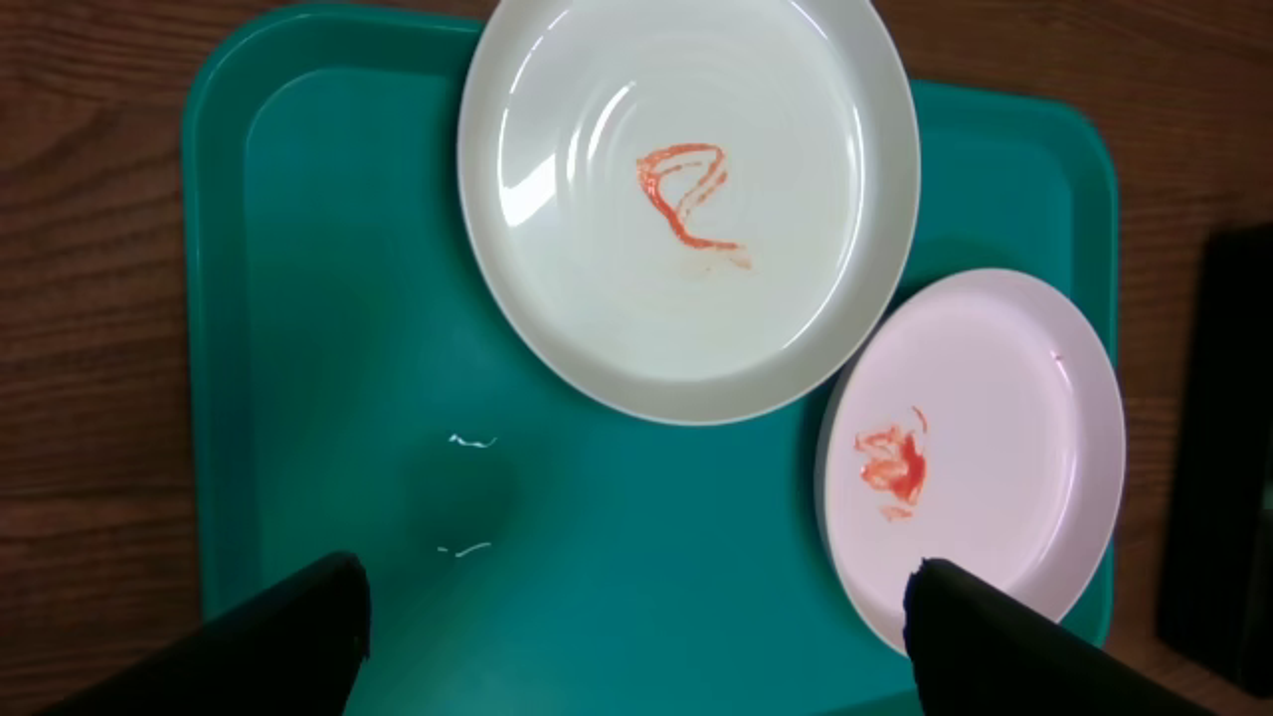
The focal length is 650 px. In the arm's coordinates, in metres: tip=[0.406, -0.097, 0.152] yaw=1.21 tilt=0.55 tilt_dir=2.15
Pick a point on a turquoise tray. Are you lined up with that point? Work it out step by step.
Turquoise tray: at (643, 599)
Where the gripper would land: (491, 440)
Offset right in the image ≈ 0.062 m
Offset up in the image ≈ -0.068 m
Image right, in the arm's axes = (cos(yaw), sin(yaw)) = (cos(1.21), sin(1.21)) = (0.353, 0.936)
Image up, in the arm's axes = (-sin(yaw), cos(yaw)) = (-0.936, 0.353)
Move = offset right × image right + offset up × image up = 0.062 × (0.353, 0.936) + (-0.068) × (-0.936, 0.353) = (0.086, 0.034) m
New position = tip + move = (0.406, -0.097) + (0.086, 0.034) = (0.492, -0.063) m
Length of the move = √(0.086² + 0.034²) = 0.092 m
Lined up (within 0.02 m)? 0.092 ≥ 0.02, so no
